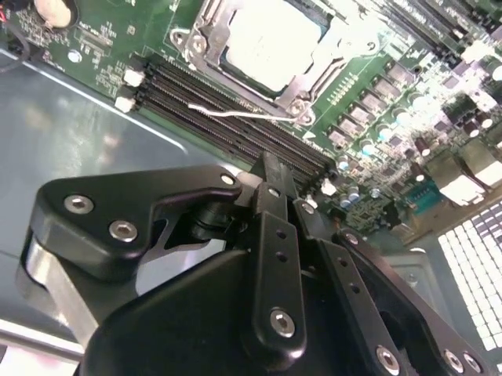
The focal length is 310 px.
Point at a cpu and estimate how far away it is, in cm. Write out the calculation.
Pixel: (270, 39)
Opposite edges: (235, 18), (308, 66)
Size in pixels = √((308 − 235)² + (66 − 18)²) = 87 px
Actual size ≈ 4.8 cm
Depth = focal length × actual size / size in pixels = 310 × 4.8 / 87 = 17.1 cm
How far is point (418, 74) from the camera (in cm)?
18.1
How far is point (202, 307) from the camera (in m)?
0.068
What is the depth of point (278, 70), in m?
0.181
